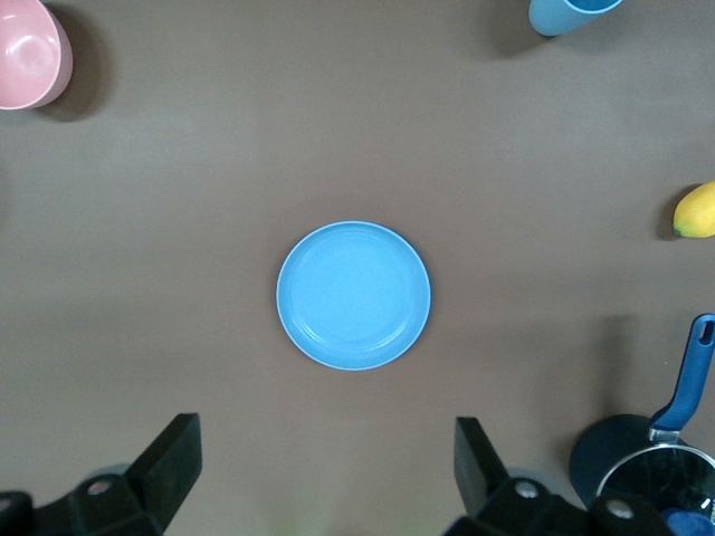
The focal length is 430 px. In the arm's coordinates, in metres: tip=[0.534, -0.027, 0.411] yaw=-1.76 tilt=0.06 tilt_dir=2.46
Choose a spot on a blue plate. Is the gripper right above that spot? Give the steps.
Blue plate: pixel (353, 281)
Where the gripper would land: (357, 263)
Gap right in the image ≈ -0.005 m
Gap up in the image ≈ -0.024 m
Image right, in the arm's axes = (cos(yaw), sin(yaw)) = (cos(-1.76), sin(-1.76)) = (-0.188, -0.982)
Image up, in the arm's axes = (-sin(yaw), cos(yaw)) = (0.982, -0.188)
Move = gap right × image right + gap up × image up = -0.005 × (-0.188, -0.982) + (-0.024) × (0.982, -0.188) = (-0.023, 0.009) m
New position = tip + move = (0.534, -0.027) + (-0.023, 0.009) = (0.511, -0.018) m
Distance to move = √((-0.023)² + 0.009²) = 0.025 m
Lined up (within 0.02 m)? 0.025 ≥ 0.02, so no
